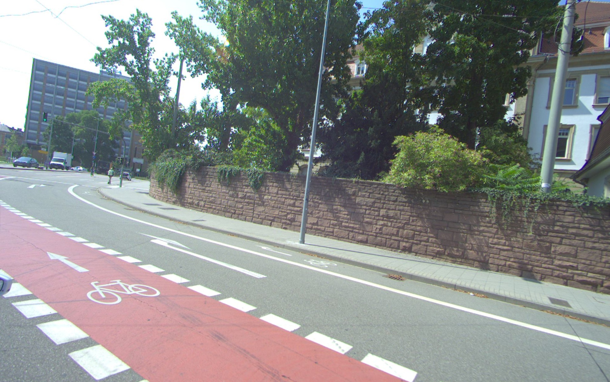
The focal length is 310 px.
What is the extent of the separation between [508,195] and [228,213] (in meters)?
11.8

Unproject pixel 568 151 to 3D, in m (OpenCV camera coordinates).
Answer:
(21.88, -3.87, 26.16)

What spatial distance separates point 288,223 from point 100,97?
966 inches

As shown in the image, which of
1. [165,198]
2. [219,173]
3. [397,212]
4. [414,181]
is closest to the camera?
[397,212]

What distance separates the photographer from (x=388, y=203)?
11.4 metres

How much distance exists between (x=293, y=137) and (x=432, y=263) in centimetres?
1022

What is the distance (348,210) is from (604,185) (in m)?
11.8

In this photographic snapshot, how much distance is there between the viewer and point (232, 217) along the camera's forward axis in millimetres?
15507

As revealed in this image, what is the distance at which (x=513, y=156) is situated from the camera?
529 inches

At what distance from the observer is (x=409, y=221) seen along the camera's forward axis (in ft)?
35.8

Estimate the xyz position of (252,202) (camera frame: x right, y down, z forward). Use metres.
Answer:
(-2.57, 0.13, 14.87)

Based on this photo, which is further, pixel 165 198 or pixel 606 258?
pixel 165 198

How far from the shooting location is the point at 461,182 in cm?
1018

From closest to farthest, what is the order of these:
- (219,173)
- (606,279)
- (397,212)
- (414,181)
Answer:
(606,279) → (397,212) → (414,181) → (219,173)

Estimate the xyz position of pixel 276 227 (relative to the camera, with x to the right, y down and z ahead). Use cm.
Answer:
(-132, 119, 1387)

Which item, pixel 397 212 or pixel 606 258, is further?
pixel 397 212

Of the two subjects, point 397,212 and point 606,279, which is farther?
point 397,212

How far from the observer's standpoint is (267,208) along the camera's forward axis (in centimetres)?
1437

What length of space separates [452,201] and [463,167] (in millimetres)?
1595

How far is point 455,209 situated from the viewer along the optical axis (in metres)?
10.2

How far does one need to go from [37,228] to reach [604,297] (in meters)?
13.7

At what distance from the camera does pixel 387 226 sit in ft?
37.3

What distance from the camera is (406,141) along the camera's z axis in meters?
11.0
